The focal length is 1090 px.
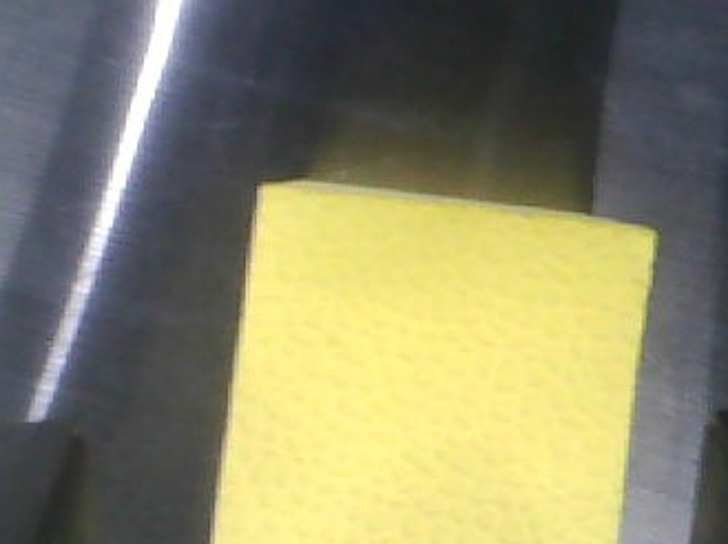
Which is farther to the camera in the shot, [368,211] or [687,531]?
[687,531]

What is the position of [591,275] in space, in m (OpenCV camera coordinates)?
(0.033, 0.000, 0.157)

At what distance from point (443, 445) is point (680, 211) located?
81 mm

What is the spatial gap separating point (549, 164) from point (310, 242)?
72mm

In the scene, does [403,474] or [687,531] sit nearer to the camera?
[403,474]

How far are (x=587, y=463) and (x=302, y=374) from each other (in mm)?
43

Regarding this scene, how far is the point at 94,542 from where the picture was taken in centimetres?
22.1

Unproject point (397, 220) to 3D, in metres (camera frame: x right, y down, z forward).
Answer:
(0.005, -0.007, 0.158)

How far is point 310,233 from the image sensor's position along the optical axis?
0.16 m

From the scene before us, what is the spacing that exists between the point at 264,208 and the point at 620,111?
0.09 metres

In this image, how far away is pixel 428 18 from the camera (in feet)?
0.70

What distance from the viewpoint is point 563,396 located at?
15.8 centimetres

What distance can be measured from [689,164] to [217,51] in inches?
3.71

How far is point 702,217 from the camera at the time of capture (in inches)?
8.32

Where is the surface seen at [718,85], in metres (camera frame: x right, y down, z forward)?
(0.068, -0.036, 0.209)

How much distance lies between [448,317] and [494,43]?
0.07m

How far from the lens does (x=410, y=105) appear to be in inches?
8.42

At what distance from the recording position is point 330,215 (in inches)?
6.23

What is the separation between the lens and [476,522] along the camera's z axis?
0.523 ft

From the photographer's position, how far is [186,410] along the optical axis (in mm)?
219

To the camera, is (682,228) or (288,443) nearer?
(288,443)
